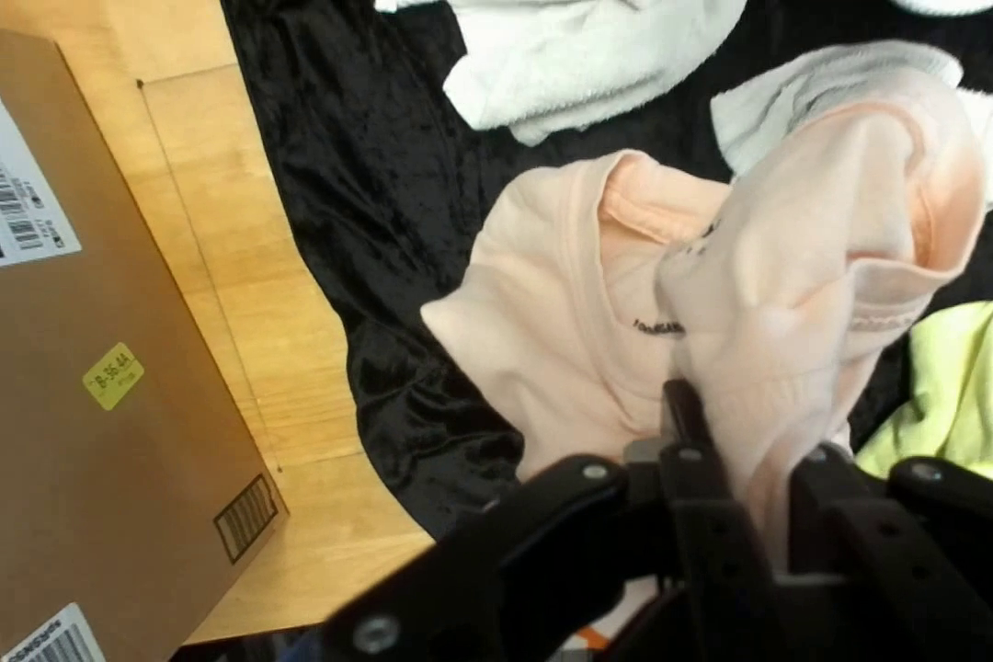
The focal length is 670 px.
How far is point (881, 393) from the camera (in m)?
0.531
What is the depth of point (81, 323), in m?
0.401
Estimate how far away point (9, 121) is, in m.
0.401
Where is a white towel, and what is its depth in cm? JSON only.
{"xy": [761, 108], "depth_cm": 47.4}
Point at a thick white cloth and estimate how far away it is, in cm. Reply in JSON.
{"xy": [570, 61], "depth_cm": 43.1}
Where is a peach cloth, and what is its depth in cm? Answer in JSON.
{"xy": [656, 274], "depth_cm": 17.1}
